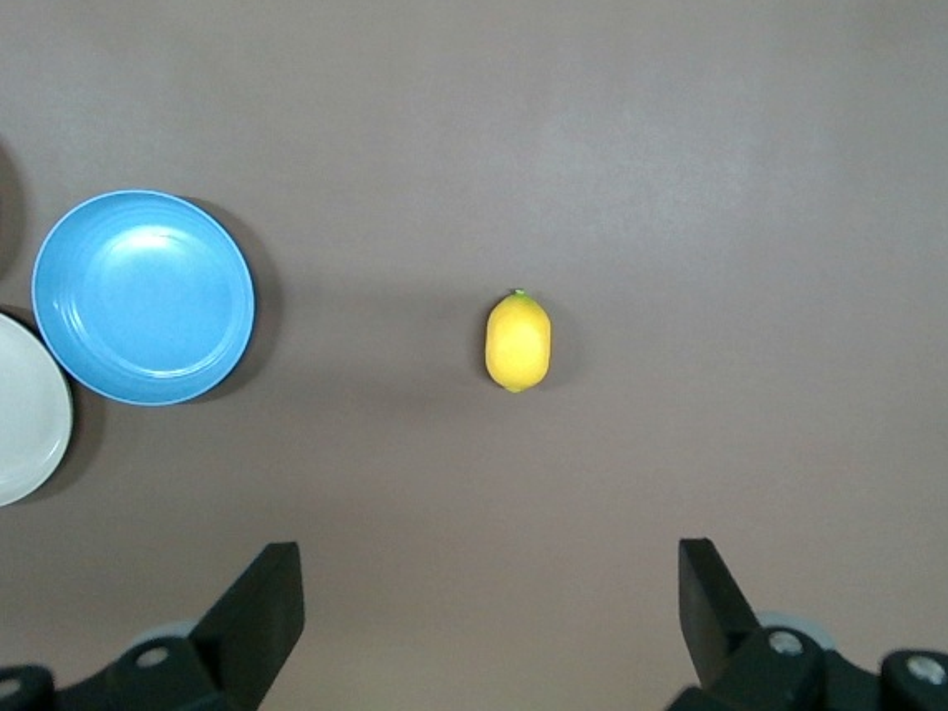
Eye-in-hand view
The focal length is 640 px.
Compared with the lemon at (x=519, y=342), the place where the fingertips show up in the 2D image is lower.
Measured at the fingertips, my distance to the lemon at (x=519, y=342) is 40.0 cm.
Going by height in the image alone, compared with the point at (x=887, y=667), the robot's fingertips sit higher.
